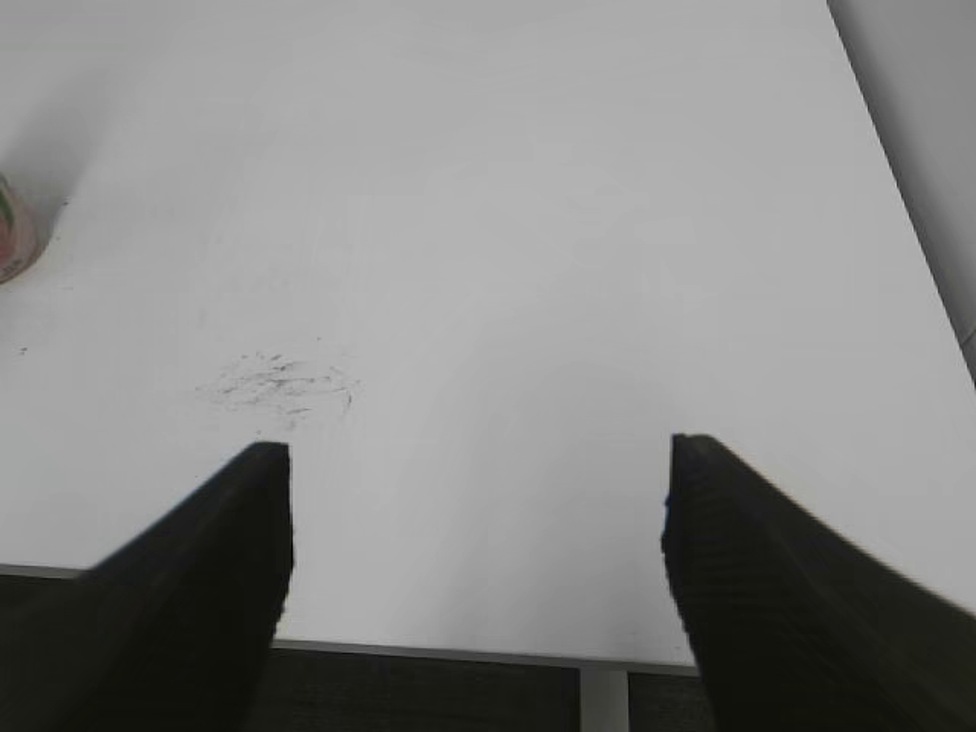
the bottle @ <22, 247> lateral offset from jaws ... Left 25.8 centimeters.
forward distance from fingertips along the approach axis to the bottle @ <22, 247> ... 32.0 centimeters.
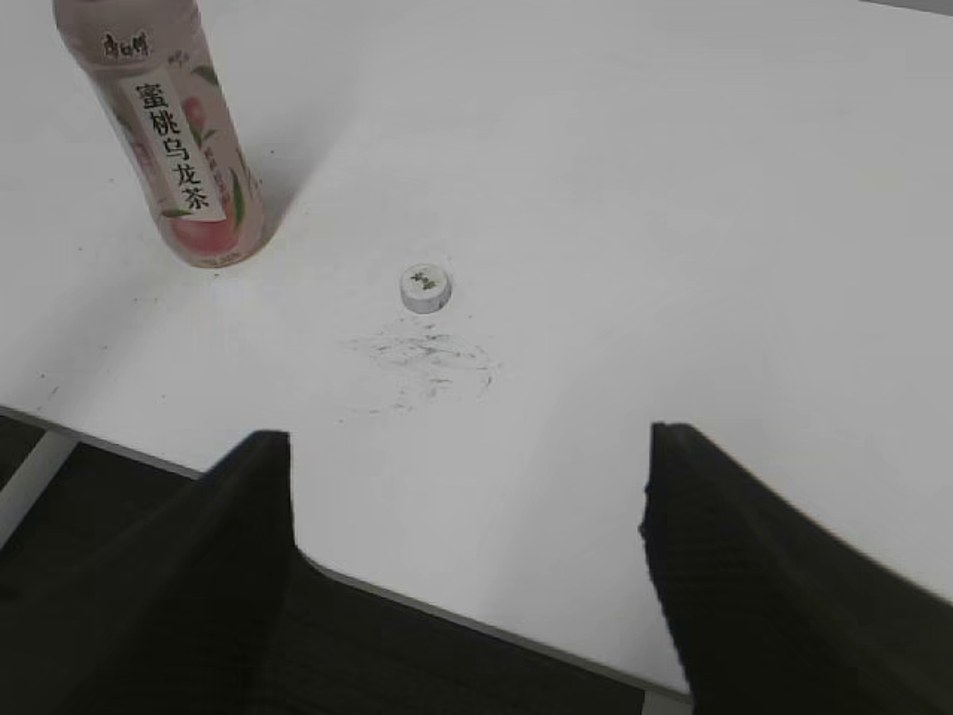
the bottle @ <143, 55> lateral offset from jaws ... Left 15.1 centimeters.
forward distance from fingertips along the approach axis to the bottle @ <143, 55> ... 27.6 centimeters.
